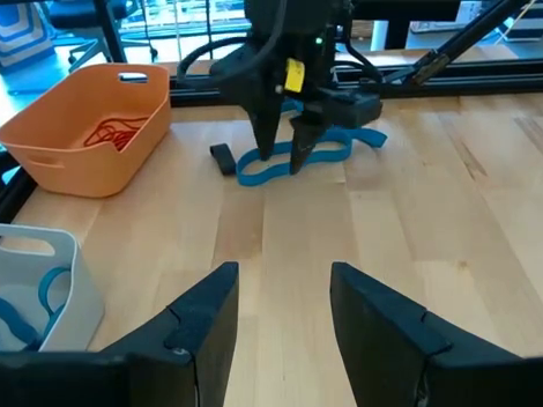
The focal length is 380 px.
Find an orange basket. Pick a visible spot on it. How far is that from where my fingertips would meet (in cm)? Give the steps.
Where the fingertips would meet: pixel (288, 277), depth ≈ 11.0 cm
Orange basket: pixel (74, 167), depth ≈ 39.3 cm
Ahead = object depth - fingertip depth = 39.3 - 11.0 = 28.3 cm
Right of the fingertips ≈ -20.0 cm
Down from the fingertips ≈ -6.6 cm
Straight-line distance = sqrt(ahead^2 + right^2 + down^2) = sqrt(28.3^2 + (-20.0)^2 + (-6.6)^2) = 35.3 cm
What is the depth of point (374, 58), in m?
0.632
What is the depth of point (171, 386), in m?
0.045
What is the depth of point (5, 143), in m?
0.393
